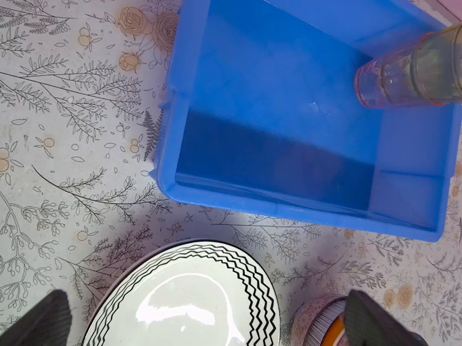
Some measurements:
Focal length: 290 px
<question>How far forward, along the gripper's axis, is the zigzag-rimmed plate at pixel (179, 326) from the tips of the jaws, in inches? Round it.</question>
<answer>The forward distance from the fingertips along the gripper's axis to the zigzag-rimmed plate at pixel (179, 326) is 5 in.</answer>
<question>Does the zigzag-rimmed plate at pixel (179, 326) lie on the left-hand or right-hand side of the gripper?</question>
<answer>The lateral correction needed for the zigzag-rimmed plate at pixel (179, 326) is to the left.</answer>
